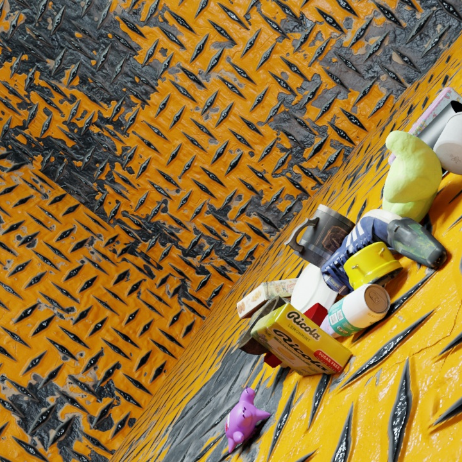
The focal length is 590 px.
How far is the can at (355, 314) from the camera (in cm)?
86.9
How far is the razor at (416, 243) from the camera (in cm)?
84.8
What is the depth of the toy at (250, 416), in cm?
99.0
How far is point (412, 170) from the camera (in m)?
0.94
